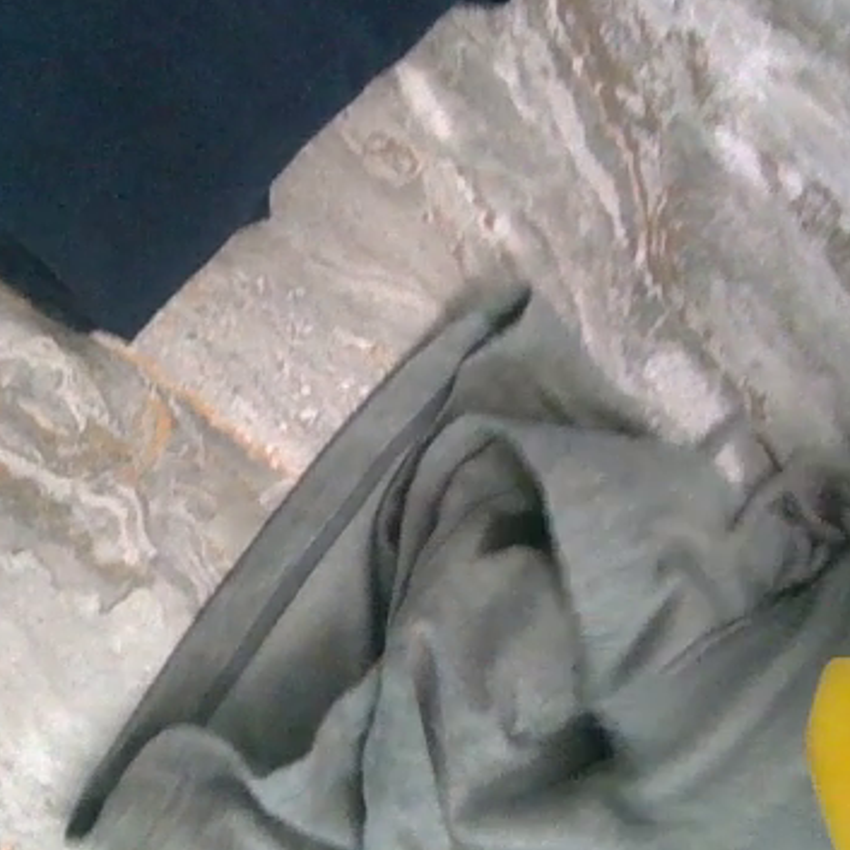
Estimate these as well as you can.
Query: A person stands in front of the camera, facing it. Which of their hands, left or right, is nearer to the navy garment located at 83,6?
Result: right
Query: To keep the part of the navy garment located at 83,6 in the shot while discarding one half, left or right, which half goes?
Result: right
